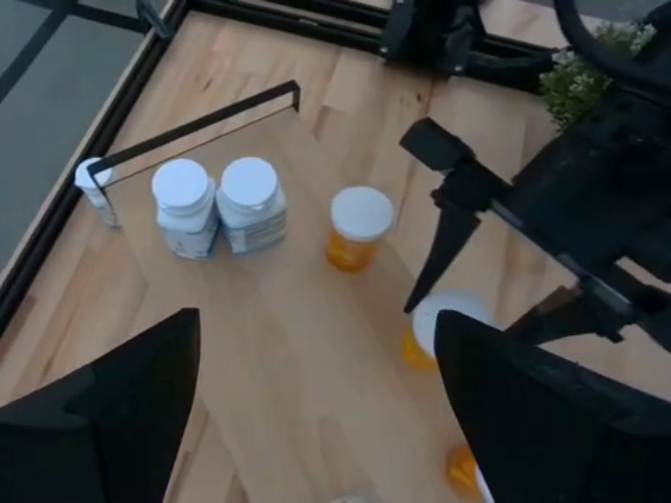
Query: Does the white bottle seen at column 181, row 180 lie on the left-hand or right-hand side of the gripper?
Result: left
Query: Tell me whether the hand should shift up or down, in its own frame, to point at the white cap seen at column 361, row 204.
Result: down
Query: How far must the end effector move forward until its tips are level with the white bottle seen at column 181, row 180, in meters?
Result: 0.215 meters
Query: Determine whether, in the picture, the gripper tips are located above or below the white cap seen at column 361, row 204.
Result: below
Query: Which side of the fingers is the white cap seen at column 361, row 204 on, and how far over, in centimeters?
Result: 4.3 centimeters right
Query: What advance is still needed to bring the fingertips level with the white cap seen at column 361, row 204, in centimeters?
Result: 22.2 centimeters
